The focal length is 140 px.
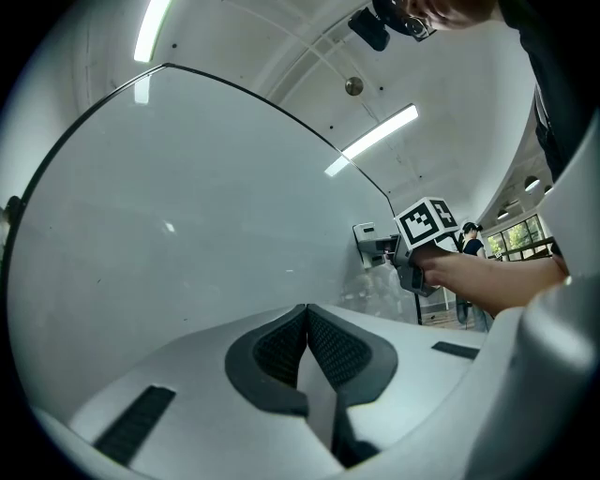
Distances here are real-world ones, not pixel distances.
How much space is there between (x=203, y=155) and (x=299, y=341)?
252 mm

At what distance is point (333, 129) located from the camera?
2087 millimetres

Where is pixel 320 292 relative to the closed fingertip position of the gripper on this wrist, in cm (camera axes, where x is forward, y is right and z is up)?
(11.1, 2.4, -3.8)

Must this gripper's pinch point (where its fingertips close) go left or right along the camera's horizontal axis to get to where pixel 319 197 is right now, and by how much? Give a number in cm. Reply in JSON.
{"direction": "right", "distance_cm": 3.3}

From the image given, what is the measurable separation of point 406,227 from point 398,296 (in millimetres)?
407

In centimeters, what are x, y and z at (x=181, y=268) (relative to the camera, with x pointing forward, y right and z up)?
(11.6, -11.9, -3.1)

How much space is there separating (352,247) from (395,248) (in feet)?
0.334

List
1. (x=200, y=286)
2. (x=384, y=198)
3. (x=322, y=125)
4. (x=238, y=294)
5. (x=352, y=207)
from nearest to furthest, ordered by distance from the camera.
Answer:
(x=200, y=286)
(x=238, y=294)
(x=352, y=207)
(x=384, y=198)
(x=322, y=125)

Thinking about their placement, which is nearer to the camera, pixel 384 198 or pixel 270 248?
pixel 270 248

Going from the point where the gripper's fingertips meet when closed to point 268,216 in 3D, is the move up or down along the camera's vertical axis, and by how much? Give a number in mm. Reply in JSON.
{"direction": "up", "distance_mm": 85}

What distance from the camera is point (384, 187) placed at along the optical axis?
3.517 m

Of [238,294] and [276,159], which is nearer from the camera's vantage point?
[238,294]

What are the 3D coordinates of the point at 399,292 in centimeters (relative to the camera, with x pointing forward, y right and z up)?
(47.8, 39.6, -21.9)

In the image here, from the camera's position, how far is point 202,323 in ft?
0.365

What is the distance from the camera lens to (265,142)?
25.7cm

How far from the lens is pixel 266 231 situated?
7.67 inches

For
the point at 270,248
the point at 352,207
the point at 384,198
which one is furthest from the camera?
the point at 384,198

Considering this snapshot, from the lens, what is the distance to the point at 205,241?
140mm

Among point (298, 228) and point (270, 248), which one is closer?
point (270, 248)

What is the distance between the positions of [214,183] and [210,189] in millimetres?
12

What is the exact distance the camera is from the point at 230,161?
0.626ft

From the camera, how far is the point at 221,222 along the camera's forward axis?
6.22 inches

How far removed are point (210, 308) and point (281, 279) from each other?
0.094 metres

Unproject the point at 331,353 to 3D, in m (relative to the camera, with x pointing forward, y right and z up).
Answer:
(0.073, 0.019, -0.073)

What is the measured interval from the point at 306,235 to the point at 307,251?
0.093 ft

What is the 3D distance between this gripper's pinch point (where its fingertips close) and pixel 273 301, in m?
0.076

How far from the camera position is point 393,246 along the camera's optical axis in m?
0.249
